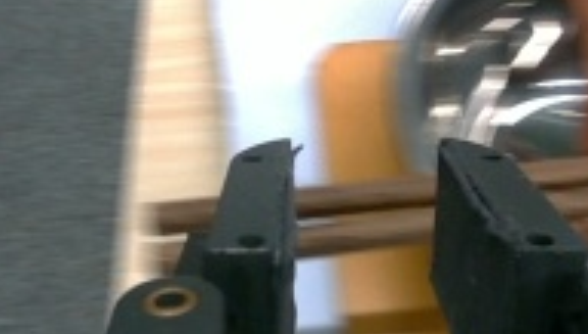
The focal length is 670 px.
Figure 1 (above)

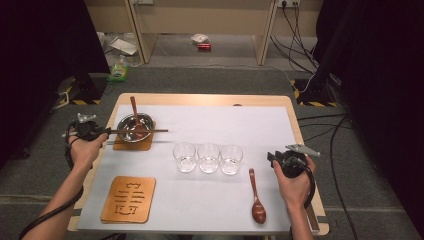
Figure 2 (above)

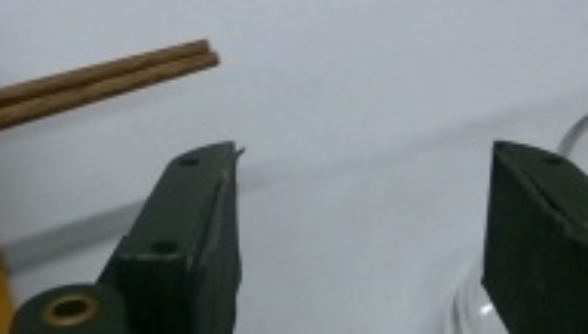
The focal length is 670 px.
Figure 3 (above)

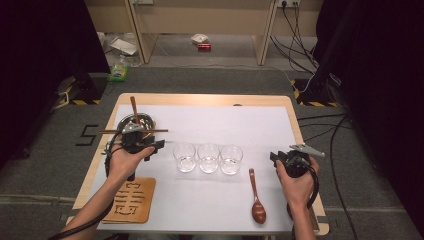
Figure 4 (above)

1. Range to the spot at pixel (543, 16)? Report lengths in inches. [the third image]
12.1 inches.
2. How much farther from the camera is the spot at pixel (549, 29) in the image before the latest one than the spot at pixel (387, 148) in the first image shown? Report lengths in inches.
3.4 inches.
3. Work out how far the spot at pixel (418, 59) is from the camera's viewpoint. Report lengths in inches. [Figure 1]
6.9 inches.
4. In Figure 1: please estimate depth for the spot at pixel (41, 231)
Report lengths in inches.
37.9 inches.
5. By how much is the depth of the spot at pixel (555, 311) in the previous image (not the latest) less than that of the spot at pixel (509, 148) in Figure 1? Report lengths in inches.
4.9 inches.
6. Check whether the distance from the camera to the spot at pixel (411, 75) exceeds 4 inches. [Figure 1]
Yes.
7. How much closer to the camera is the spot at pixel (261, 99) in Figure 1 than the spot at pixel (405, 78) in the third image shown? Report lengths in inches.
1.4 inches.
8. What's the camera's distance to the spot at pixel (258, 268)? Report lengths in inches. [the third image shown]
8.4 inches.
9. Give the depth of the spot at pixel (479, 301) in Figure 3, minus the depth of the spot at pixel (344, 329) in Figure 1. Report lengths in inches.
1.1 inches.
